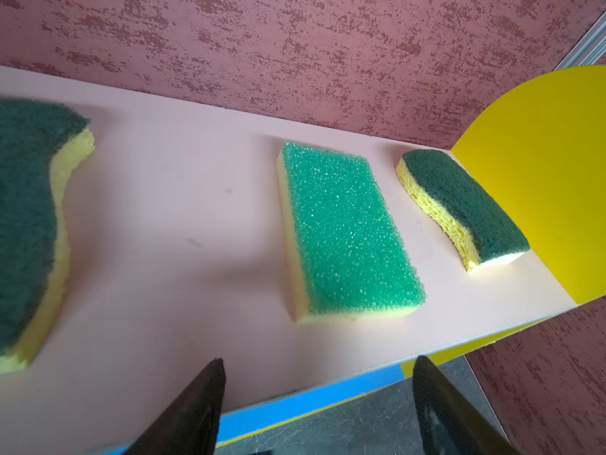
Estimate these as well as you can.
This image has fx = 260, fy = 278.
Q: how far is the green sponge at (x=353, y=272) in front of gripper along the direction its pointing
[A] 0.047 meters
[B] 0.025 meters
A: A
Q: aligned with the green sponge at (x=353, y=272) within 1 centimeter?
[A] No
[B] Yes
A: A
